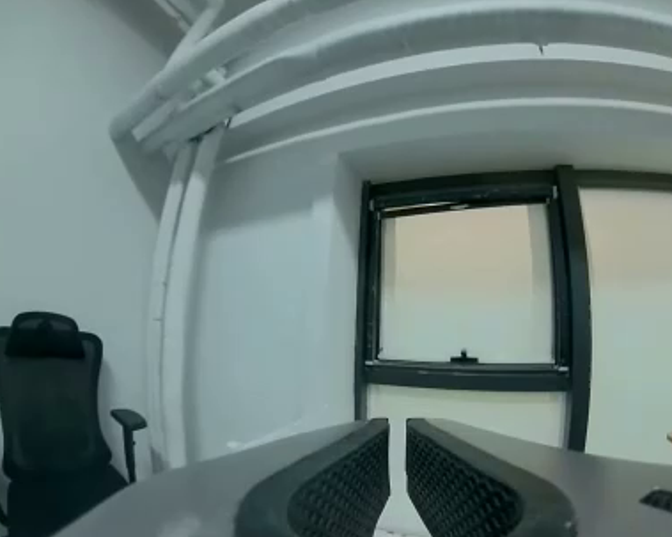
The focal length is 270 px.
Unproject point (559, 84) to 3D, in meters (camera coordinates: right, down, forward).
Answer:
(0.796, -0.730, 0.690)

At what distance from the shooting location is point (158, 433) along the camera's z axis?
0.955m

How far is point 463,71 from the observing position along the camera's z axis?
790 millimetres

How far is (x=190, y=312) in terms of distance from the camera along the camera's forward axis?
50.60 inches

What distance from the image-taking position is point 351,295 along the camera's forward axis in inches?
43.75

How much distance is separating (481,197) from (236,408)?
1.380 m

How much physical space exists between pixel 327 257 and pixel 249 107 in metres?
0.690

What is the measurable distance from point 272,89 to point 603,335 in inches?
61.19

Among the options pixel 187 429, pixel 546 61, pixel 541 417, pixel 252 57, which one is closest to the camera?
pixel 546 61

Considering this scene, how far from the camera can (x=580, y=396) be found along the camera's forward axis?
2.124 feet

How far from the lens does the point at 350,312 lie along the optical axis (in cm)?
108.7

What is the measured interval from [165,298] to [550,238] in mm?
1603

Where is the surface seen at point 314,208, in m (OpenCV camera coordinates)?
(-0.084, -0.232, 1.035)

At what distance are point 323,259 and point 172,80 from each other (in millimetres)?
903

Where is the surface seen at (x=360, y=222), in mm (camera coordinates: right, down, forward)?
(109, -210, 1204)

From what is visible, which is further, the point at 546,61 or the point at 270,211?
the point at 270,211

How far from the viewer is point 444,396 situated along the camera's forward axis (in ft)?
3.142

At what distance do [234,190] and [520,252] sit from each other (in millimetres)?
1333

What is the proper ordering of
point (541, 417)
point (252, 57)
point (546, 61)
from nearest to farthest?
point (546, 61), point (541, 417), point (252, 57)

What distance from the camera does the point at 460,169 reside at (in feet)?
3.396

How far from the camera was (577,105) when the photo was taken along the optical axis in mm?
664

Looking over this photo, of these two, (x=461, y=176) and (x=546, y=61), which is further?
(x=461, y=176)

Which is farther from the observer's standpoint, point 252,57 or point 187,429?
point 187,429
